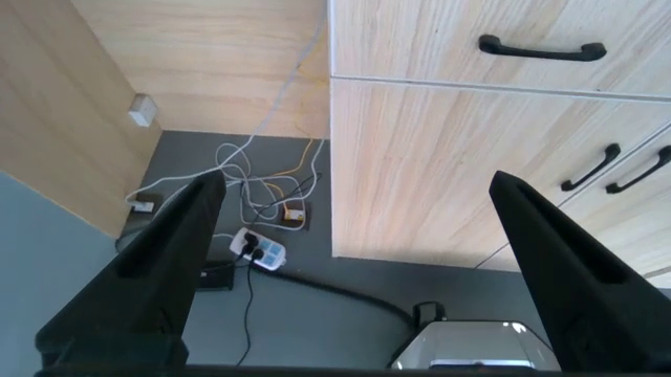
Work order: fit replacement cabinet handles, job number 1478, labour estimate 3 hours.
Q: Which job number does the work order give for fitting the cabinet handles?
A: Job number 1478
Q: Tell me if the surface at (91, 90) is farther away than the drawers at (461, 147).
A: Yes
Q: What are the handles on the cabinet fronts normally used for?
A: They are gripped to pull the doors and drawers open.
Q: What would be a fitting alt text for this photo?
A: A view down at a wooden cabinet beside a tangle of cables and a power strip on a grey floor.
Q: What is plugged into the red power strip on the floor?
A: The power strip is white, not red; black plugs are in it.
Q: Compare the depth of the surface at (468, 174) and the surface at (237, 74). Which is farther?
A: The surface at (237, 74)
